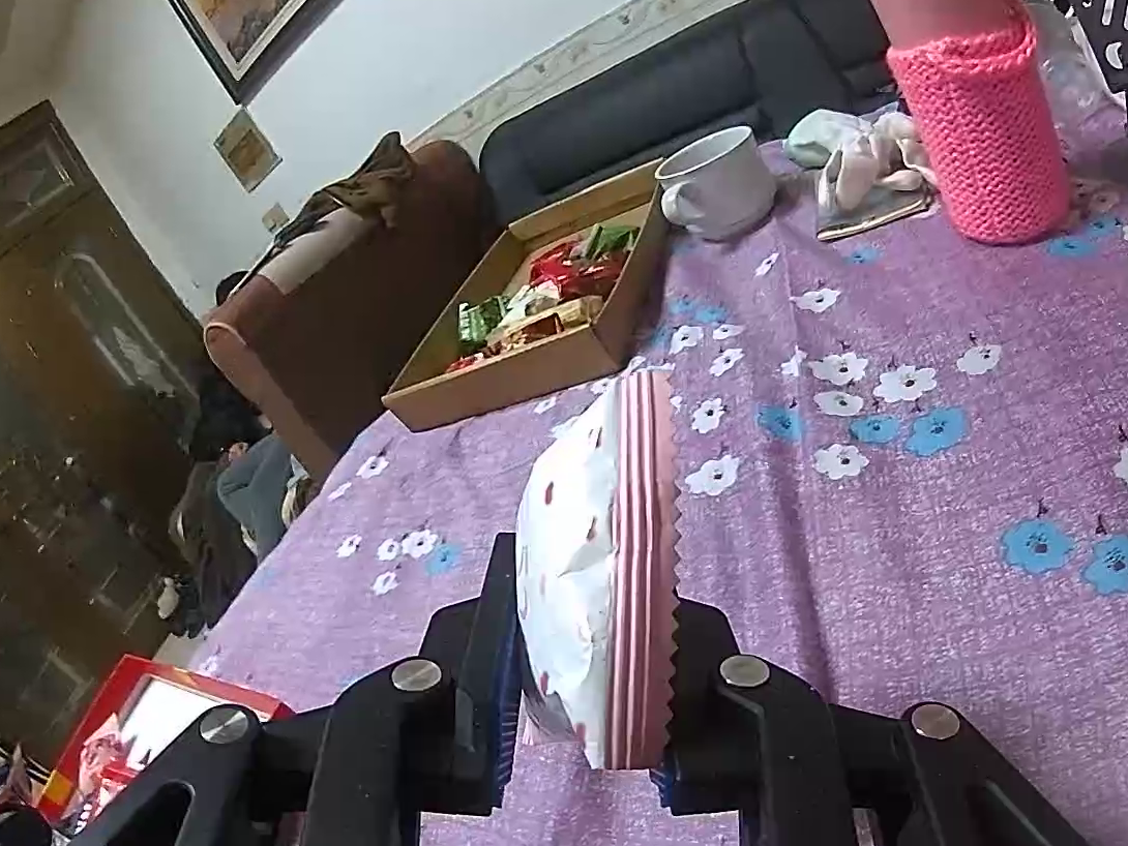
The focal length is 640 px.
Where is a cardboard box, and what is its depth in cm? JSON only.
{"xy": [426, 397], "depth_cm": 45.7}
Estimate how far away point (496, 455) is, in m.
0.390
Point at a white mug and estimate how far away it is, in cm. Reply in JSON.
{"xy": [719, 187], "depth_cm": 43.5}
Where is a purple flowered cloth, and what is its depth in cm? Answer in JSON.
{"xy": [1070, 490], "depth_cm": 15.9}
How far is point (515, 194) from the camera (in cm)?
161.8
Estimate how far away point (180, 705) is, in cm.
33.0
